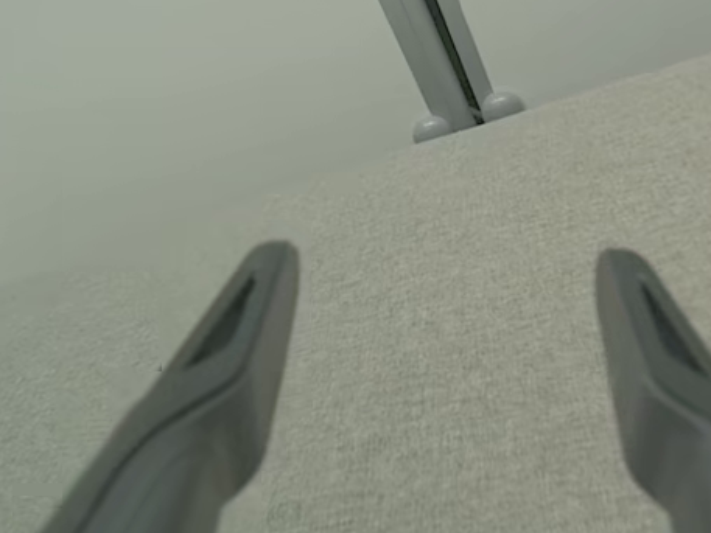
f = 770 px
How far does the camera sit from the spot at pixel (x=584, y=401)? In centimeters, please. 22.4 centimeters
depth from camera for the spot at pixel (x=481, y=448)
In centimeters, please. 22.8 centimeters
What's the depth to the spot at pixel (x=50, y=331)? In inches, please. 16.7 inches
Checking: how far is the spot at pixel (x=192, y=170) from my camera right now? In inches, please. 31.4 inches
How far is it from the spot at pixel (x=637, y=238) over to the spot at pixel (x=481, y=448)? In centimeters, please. 10.0 centimeters
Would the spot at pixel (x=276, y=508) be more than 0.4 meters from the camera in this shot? no
